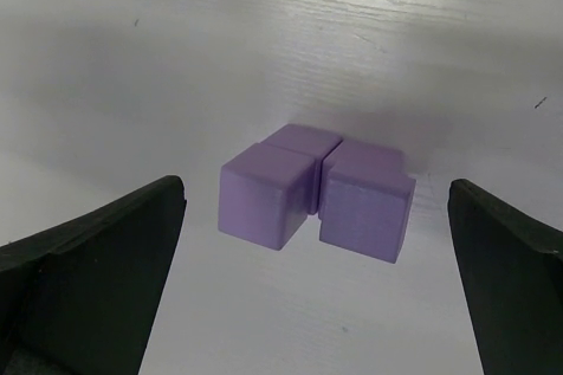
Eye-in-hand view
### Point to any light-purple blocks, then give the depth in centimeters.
<310, 185>, 19.4 cm

